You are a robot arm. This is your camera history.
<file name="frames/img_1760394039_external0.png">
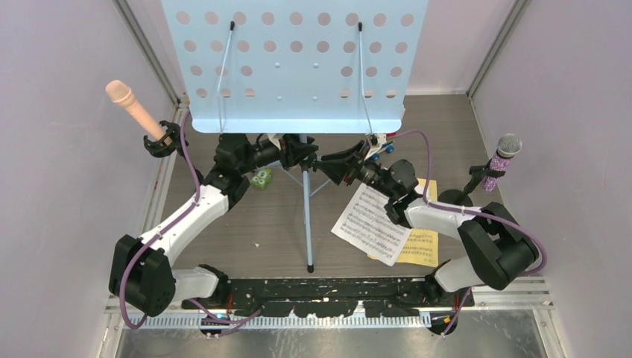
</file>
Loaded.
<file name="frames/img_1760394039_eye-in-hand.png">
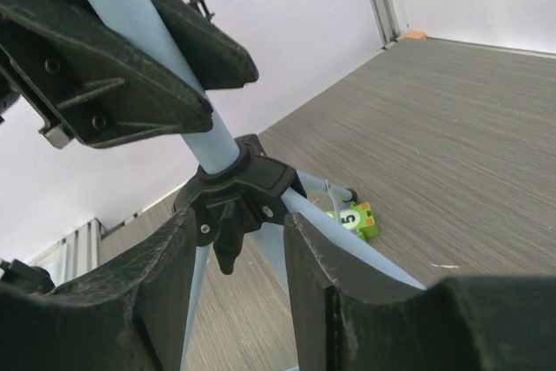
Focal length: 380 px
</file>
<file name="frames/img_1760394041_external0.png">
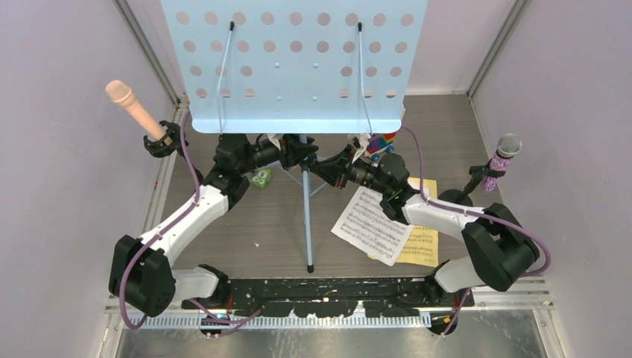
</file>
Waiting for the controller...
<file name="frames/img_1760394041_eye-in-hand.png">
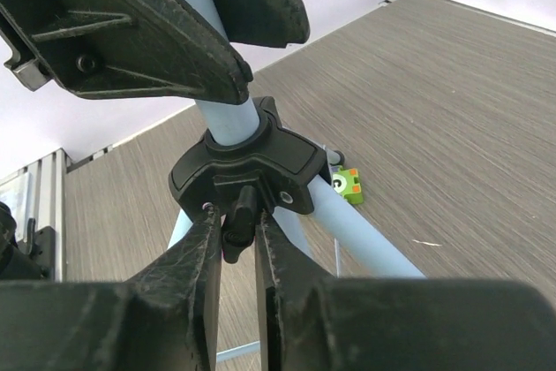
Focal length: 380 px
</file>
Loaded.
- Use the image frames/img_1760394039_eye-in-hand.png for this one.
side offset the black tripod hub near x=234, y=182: 0.002 m to the left
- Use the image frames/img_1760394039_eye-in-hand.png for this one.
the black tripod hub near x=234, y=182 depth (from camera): 0.161 m
